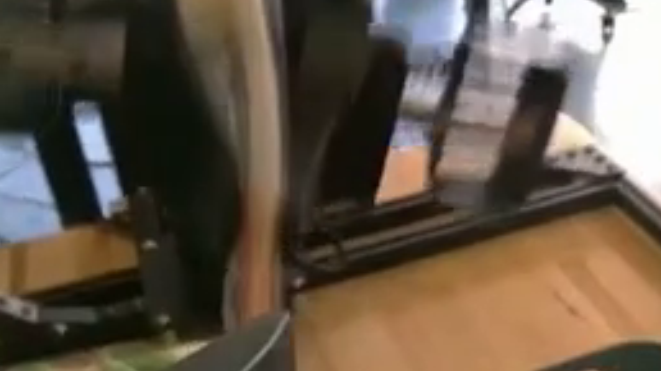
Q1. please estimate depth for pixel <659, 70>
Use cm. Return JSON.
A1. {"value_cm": 280.9}

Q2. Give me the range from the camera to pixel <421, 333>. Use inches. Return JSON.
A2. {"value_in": 25.2}

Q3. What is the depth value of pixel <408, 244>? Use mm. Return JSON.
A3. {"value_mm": 717}

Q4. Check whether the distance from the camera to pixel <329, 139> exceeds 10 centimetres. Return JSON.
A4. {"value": true}

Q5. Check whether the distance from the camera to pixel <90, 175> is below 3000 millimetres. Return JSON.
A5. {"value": true}

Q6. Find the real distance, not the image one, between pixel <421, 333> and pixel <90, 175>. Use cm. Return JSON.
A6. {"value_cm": 97.8}

